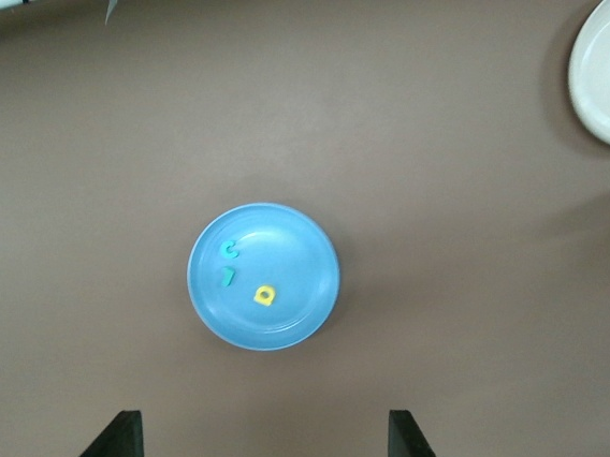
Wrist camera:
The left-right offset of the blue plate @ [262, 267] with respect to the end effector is 3.2 centimeters to the left.
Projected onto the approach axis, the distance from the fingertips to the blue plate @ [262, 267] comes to 40.2 centimeters.
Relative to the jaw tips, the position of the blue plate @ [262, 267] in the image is higher.
